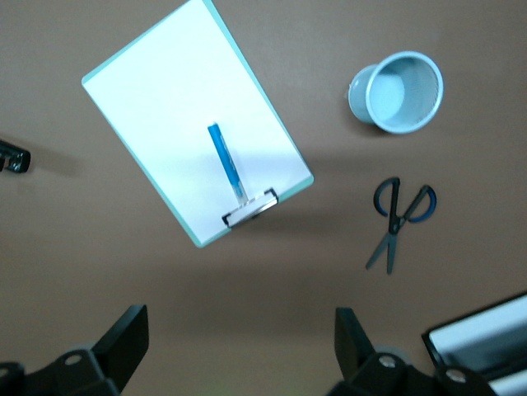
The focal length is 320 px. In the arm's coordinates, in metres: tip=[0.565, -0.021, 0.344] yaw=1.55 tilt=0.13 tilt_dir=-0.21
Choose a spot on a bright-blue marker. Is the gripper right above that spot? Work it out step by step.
Bright-blue marker: pixel (215, 131)
Going straight down, the gripper lands at: (261, 185)
Error right in the image ≈ -0.066 m
Error up in the image ≈ 0.083 m
Image right, in the arm's axes = (cos(yaw), sin(yaw)) = (cos(1.55), sin(1.55)) = (0.021, 1.000)
Image up, in the arm's axes = (-sin(yaw), cos(yaw)) = (-1.000, 0.021)
Move = error right × image right + error up × image up = -0.066 × (0.021, 1.000) + 0.083 × (-1.000, 0.021) = (-0.084, -0.064) m
Target = tip + move = (0.565, -0.021) + (-0.084, -0.064) = (0.481, -0.085) m
Distance to move = √((-0.084)² + (-0.064)²) = 0.106 m
Lined up (within 0.02 m)? 0.106 ≥ 0.02, so no
